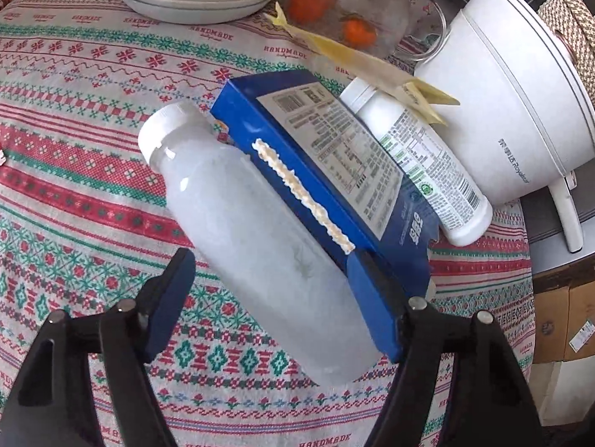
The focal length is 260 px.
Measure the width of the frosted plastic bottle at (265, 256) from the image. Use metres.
0.042m
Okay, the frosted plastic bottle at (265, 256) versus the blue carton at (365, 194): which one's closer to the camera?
the frosted plastic bottle
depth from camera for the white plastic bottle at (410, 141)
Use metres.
0.160m
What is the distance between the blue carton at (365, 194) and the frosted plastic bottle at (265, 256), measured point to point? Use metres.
0.061m
